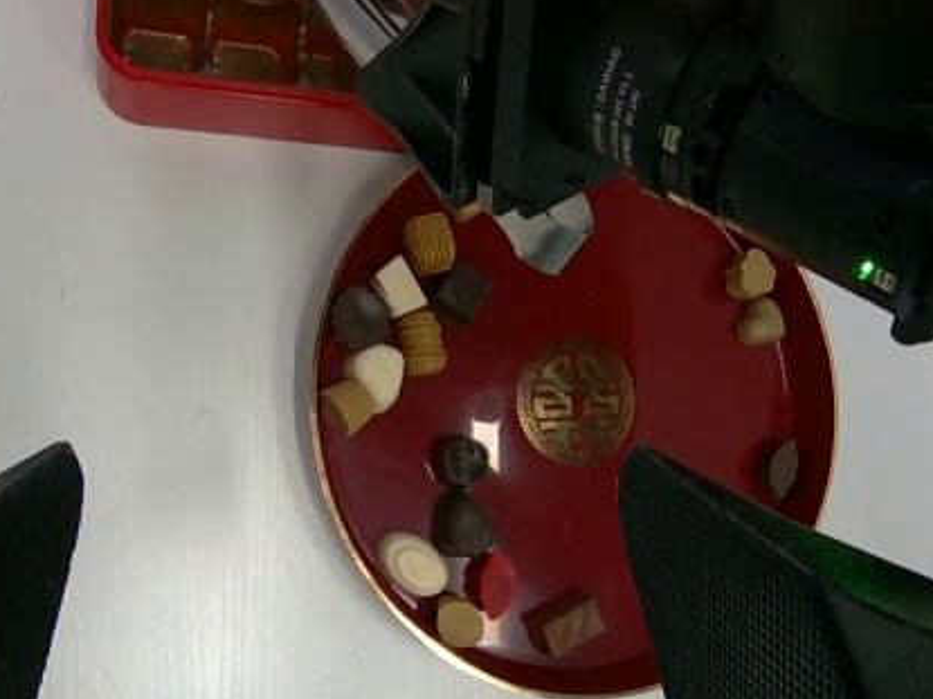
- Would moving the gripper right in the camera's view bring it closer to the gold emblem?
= yes
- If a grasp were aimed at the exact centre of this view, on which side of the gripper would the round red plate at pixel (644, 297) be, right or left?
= right
